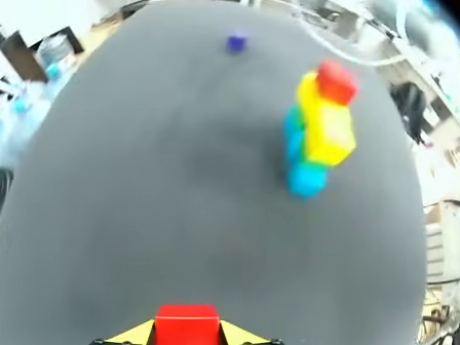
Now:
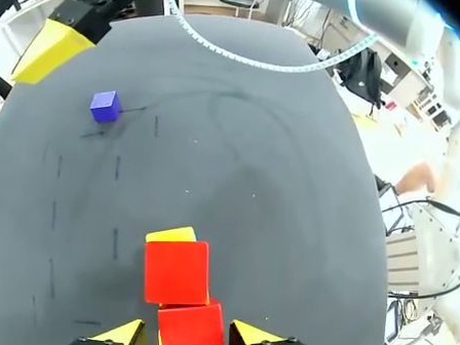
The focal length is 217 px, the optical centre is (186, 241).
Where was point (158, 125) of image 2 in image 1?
[272, 65]
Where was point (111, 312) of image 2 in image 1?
[230, 153]
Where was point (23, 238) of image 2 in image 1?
[143, 93]
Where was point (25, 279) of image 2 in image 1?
[135, 120]
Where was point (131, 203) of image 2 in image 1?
[255, 94]
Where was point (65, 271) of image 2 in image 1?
[188, 117]
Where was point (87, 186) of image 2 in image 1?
[218, 76]
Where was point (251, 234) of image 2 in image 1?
hidden
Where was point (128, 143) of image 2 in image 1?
[251, 66]
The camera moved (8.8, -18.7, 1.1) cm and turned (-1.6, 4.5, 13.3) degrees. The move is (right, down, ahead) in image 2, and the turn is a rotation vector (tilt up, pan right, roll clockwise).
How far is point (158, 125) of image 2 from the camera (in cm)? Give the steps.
In image 1: (272, 65)
Lens distortion: too large to triangulate
Depth ≈ 24.5 cm
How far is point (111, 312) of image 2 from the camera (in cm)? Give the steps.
In image 1: (230, 153)
Lens distortion: too large to triangulate
Depth ≈ 21.2 cm
